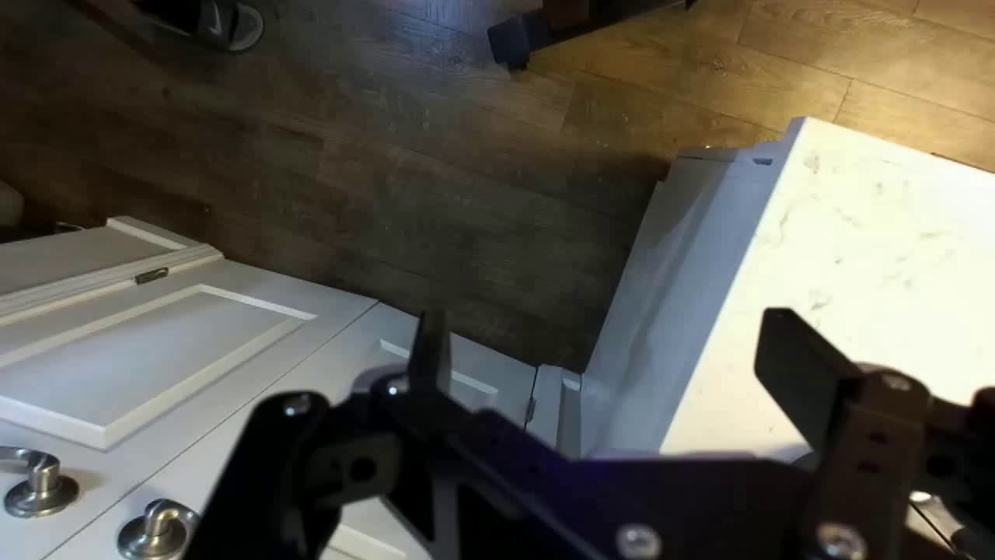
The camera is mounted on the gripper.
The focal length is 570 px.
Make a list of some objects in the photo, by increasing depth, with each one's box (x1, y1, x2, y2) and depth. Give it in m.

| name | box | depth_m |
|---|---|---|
| white cabinet | [581, 118, 995, 460] | 0.489 |
| white door | [0, 260, 375, 559] | 0.941 |
| white cabinet | [0, 218, 535, 560] | 1.033 |
| white door | [0, 217, 223, 320] | 1.218 |
| white door | [51, 304, 535, 560] | 1.407 |

